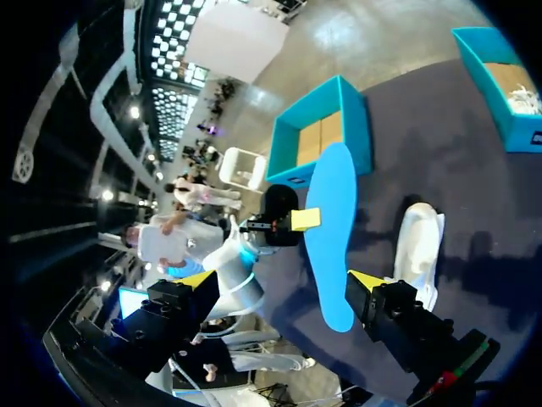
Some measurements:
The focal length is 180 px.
Euclidean pixel (x=314, y=270)–the insole @ (x=332, y=229): 7.2 centimeters.
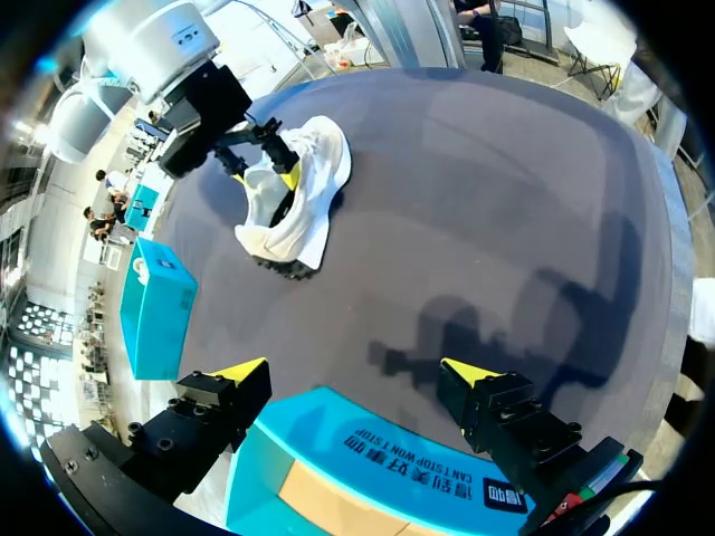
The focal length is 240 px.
Euclidean the teal box @ (x=155, y=313)–the shoe @ (x=302, y=211): 43.4 centimeters.
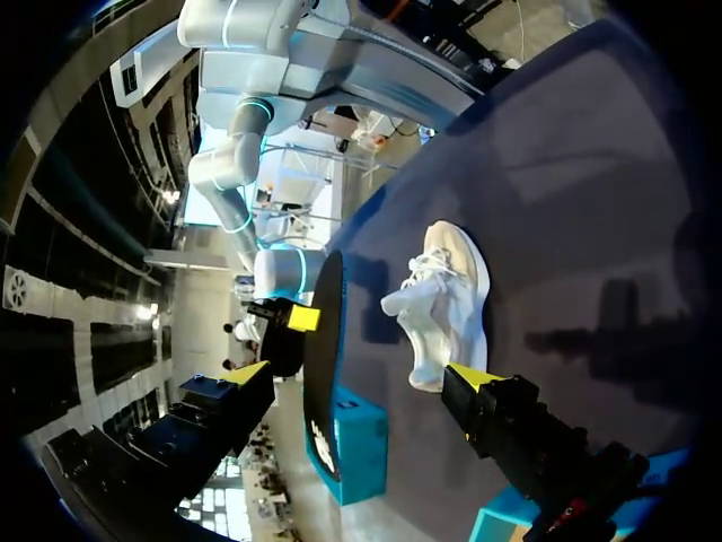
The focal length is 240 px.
Euclidean the insole @ (x=325, y=357)–pixel (x=170, y=381): 799.3 centimeters.
